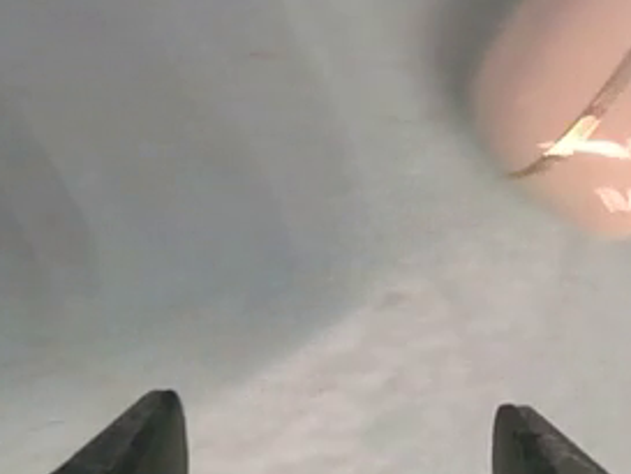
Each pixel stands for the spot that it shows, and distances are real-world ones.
Query: how far pixel [625, 380] from pixel [10, 218]
Result: around 0.121 m
Query: how far pixel [280, 89] from pixel [109, 188]
Result: around 0.032 m
Query: how far pixel [521, 31] from pixel [389, 123]
Result: around 0.027 m
Query: Distance of pixel [521, 31] from the lens?
Result: around 0.157 m
Query: Quick one: depth of pixel [625, 380]?
Result: around 0.197 m
